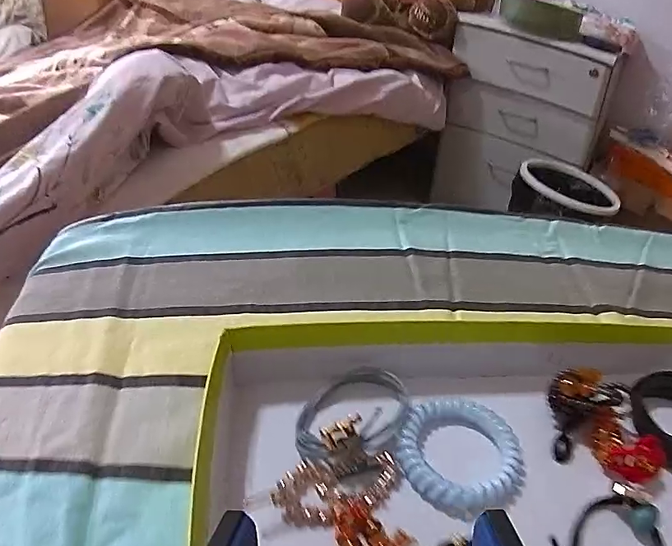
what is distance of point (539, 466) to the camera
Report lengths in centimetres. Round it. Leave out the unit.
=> 19
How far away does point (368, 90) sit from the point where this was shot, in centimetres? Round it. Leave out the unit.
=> 99
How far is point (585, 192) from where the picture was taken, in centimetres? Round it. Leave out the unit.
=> 111
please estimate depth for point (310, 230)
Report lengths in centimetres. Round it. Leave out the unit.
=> 33
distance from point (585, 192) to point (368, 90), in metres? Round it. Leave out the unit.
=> 0.57
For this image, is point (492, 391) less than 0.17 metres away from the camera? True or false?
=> false
